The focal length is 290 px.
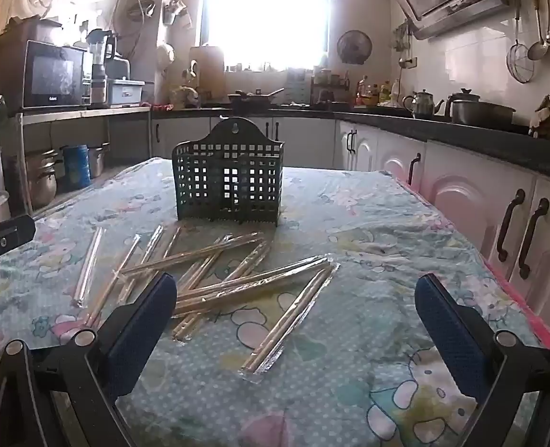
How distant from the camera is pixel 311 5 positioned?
200.6 centimetres

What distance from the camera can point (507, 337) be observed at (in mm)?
60

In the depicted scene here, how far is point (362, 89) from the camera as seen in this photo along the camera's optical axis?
187.4cm

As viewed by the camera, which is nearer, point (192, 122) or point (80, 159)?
point (80, 159)

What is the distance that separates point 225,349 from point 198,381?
39mm

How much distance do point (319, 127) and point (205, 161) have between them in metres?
1.504

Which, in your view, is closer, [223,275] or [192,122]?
[223,275]

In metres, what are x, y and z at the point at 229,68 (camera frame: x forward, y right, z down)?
(2.190, -0.401, -1.285)

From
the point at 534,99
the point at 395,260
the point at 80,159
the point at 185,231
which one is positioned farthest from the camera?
the point at 80,159

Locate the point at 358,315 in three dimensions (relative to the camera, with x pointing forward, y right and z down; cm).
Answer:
(25.4, 7.5, 8.6)

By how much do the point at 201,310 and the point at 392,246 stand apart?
266 mm

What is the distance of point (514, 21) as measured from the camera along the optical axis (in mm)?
643

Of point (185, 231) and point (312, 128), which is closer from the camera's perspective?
point (185, 231)

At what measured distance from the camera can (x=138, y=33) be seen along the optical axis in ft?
5.592

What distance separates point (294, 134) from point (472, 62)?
1.169 m

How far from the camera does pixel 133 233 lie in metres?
0.409

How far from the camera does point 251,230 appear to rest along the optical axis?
437 mm

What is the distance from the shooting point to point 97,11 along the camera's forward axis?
128.9 cm

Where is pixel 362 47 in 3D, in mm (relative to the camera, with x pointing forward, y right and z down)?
(2015, 708, -1435)

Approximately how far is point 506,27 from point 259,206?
125.0cm

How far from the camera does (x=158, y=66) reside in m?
1.916

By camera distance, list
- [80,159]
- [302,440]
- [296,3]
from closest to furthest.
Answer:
[302,440], [80,159], [296,3]

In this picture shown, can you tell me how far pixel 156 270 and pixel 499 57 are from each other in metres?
1.396
